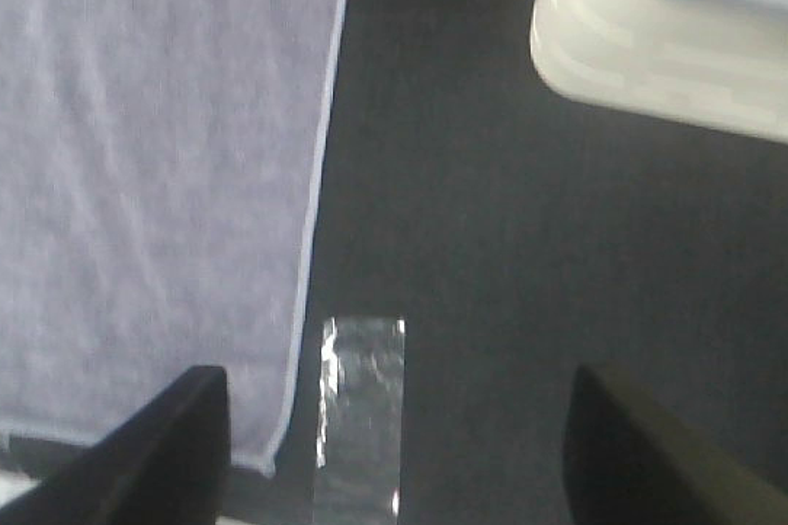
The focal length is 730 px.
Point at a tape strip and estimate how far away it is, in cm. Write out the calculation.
Position in the image: (356, 429)
Edge pixels: (317, 430), (399, 433)
Span in pixels = √((399 - 317)² + (433 - 430)²) = 82 px
True span ≈ 4.4 cm
Depth = focal length · true span / span in pixels = 730 · 4.4 / 82 = 39.2 cm
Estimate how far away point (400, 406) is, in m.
0.388
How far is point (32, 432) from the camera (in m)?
0.393
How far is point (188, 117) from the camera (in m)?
0.402
